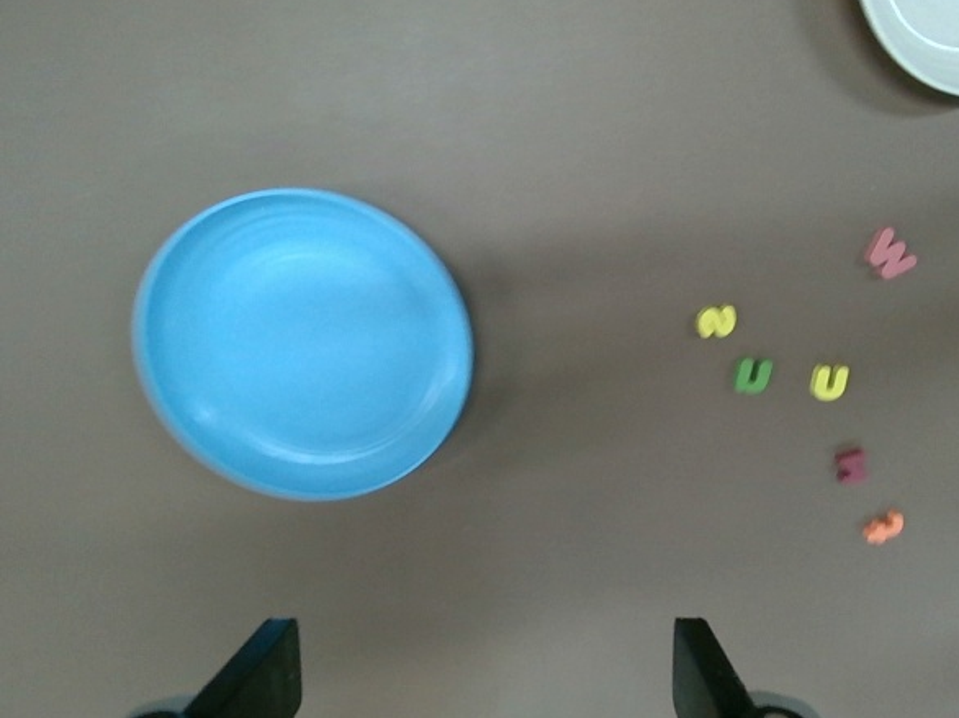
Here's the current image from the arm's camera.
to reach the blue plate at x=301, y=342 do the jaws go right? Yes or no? no
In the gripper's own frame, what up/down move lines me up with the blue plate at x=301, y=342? up: 7.2 centimeters
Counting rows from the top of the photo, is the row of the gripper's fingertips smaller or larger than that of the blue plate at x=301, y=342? larger
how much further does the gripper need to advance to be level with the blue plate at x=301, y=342 24.8 centimeters
